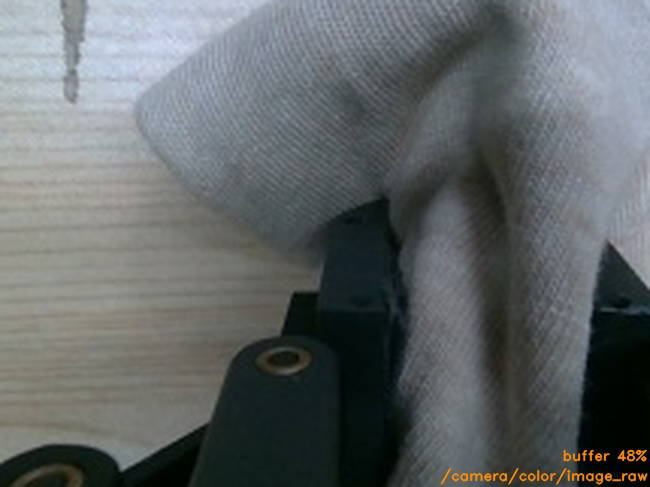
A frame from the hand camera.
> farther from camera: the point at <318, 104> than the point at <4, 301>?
No.
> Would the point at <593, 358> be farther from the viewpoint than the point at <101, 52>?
No.
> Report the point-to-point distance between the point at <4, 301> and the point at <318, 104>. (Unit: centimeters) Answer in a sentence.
It's about 6.3 cm.
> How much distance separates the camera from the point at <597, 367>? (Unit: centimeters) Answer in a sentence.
Its depth is about 7.8 cm.
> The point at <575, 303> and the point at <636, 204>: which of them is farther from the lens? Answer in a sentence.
The point at <636, 204> is more distant.
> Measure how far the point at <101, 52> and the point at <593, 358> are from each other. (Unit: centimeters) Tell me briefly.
Somewhere around 8.8 cm.
